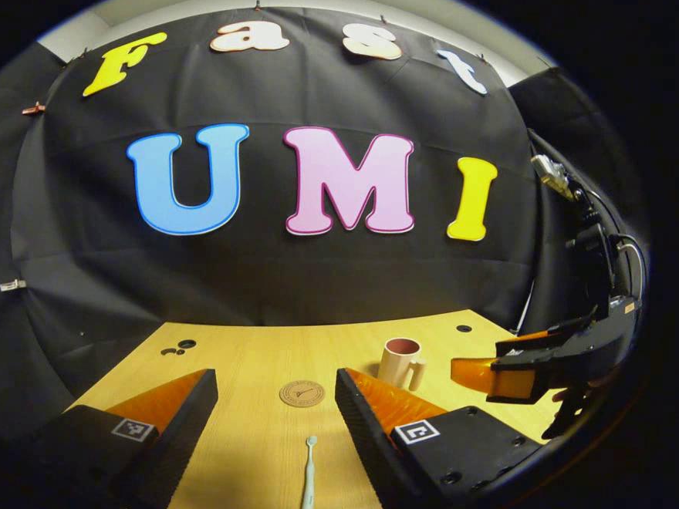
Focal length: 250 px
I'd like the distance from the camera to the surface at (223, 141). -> 19.7 inches.
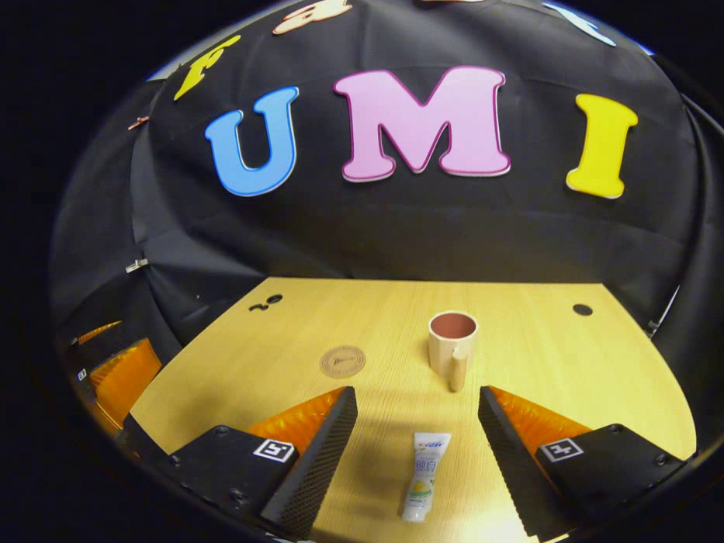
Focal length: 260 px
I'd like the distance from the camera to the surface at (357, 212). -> 23.3 inches.
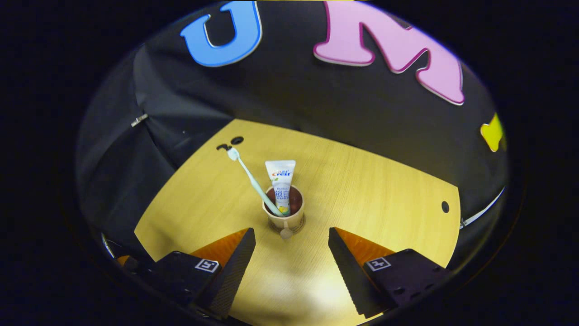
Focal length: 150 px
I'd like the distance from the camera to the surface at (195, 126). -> 23.7 inches.
